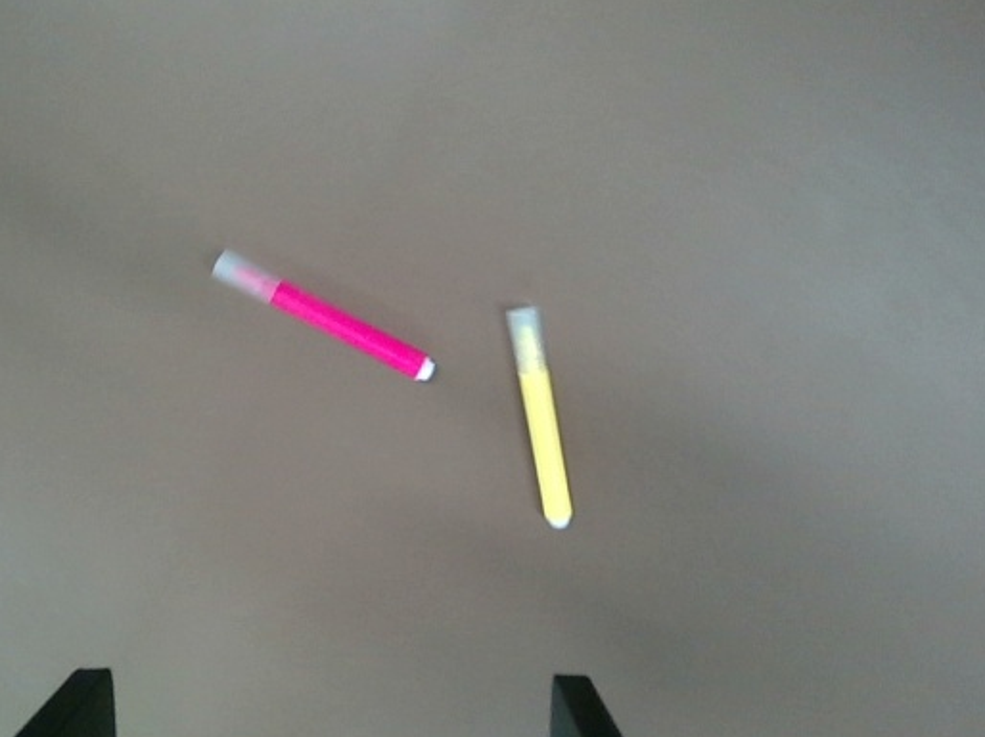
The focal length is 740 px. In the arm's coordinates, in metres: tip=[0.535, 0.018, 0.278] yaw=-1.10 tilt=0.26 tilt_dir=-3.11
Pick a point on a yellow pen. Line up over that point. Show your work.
Yellow pen: pixel (522, 320)
Going straight down, the gripper lands at: (417, 362)
Offset right in the picture ≈ 0.056 m
Offset up in the picture ≈ 0.024 m
Picture right, in the arm's axes = (cos(yaw), sin(yaw)) = (cos(-1.10), sin(-1.10)) = (0.454, -0.891)
Picture up, in the arm's axes = (-sin(yaw), cos(yaw)) = (0.891, 0.454)
Move = offset right · picture right + offset up · picture up = 0.056 · (0.454, -0.891) + 0.024 · (0.891, 0.454) = (0.047, -0.039) m
Goal = tip + move = (0.535, 0.018) + (0.047, -0.039) = (0.582, -0.021) m
Distance to move = √(0.047² + (-0.039)²) = 0.061 m
Lined up to begin with (within 0.02 m)? 0.061 ≥ 0.02, so no
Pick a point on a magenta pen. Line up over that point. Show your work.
Magenta pen: pixel (232, 268)
Going straight down, the gripper lands at: (417, 362)
Offset right in the picture ≈ -0.104 m
Offset up in the picture ≈ 0.049 m
Picture right, in the arm's axes = (cos(yaw), sin(yaw)) = (cos(-1.10), sin(-1.10)) = (0.454, -0.891)
Picture up, in the arm's axes = (-sin(yaw), cos(yaw)) = (0.891, 0.454)
Move = offset right · picture right + offset up · picture up = -0.104 · (0.454, -0.891) + 0.049 · (0.891, 0.454) = (-0.004, 0.115) m
Goal = tip + move = (0.535, 0.018) + (-0.004, 0.115) = (0.531, 0.133) m
Distance to move = √((-0.004)² + 0.115²) = 0.115 m
Lined up to begin with (within 0.02 m)? 0.115 ≥ 0.02, so no
